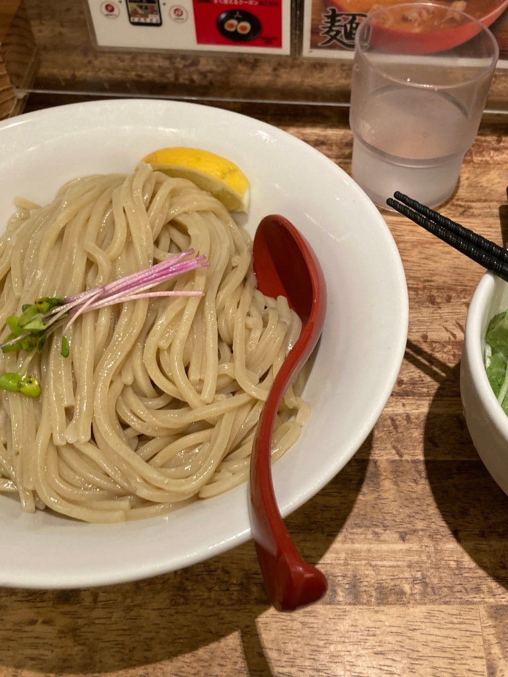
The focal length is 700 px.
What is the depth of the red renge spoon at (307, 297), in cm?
26.8
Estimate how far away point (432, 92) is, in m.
0.393
